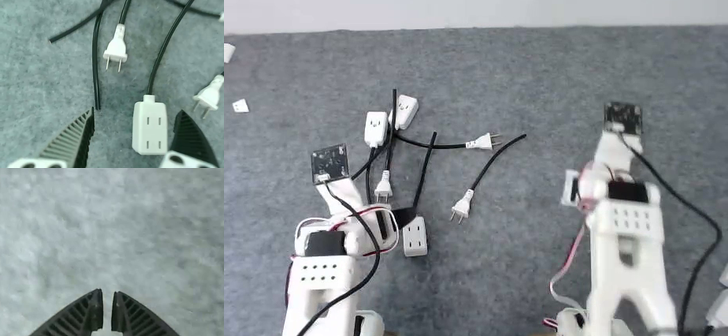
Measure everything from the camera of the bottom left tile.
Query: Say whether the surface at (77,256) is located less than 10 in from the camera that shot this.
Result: Yes
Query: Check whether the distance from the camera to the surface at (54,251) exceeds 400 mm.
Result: No
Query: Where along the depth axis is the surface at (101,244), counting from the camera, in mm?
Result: About 195 mm
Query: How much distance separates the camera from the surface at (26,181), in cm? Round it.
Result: About 20 cm
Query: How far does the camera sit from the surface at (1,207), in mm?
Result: About 202 mm
